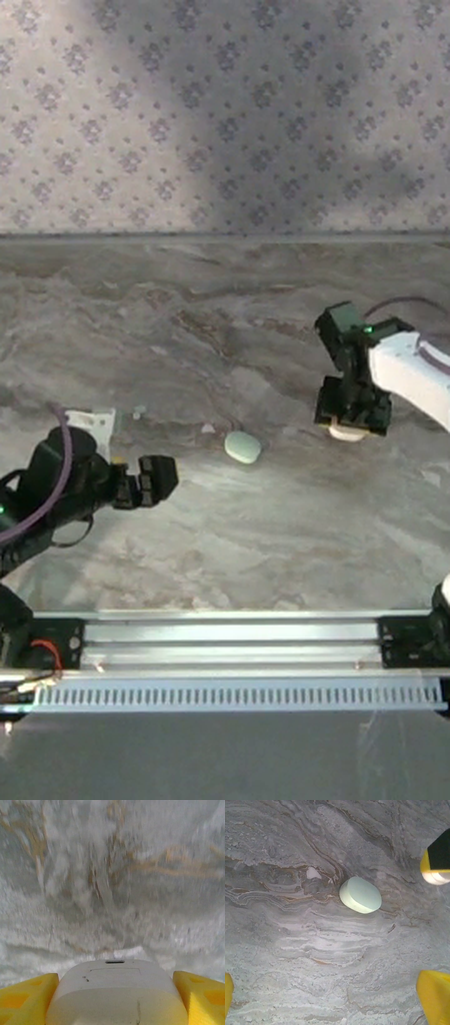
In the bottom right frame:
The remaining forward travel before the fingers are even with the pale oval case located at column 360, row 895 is 15.5 cm.
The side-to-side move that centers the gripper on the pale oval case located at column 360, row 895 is 4.7 cm to the right.
